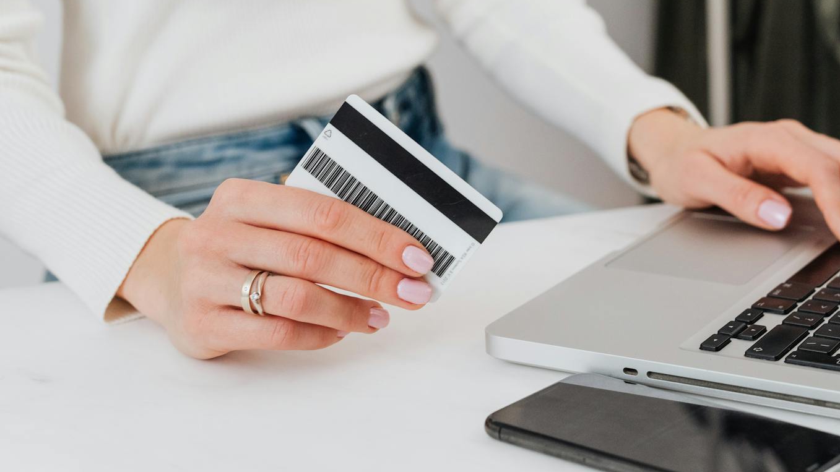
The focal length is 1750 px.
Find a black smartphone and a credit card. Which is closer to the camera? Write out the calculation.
Black smartphone: at (675, 443), depth ≈ 64.8 cm
Credit card: at (397, 185), depth ≈ 71.4 cm
Compare the depths: 64.8 < 71.4
Closer to the camera: black smartphone
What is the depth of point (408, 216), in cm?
71.6
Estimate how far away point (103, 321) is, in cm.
80.8
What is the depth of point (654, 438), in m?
0.652
